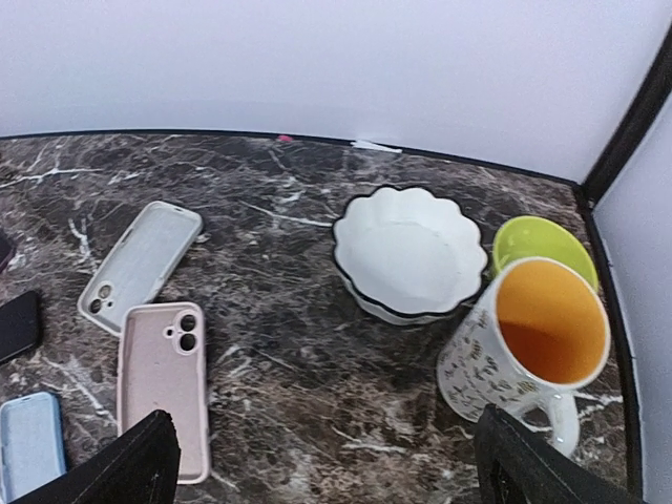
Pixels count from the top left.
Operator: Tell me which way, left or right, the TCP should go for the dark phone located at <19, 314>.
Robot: left
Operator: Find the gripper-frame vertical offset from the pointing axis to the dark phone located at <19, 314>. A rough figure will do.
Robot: 4 inches down
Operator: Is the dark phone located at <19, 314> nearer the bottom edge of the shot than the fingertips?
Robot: no
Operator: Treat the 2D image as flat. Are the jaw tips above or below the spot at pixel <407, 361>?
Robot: below
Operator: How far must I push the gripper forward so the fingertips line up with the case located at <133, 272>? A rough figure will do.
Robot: 9 inches
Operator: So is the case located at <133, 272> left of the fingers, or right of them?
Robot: left
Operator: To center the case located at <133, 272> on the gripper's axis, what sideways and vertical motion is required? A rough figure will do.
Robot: 8 inches left, then 3 inches down
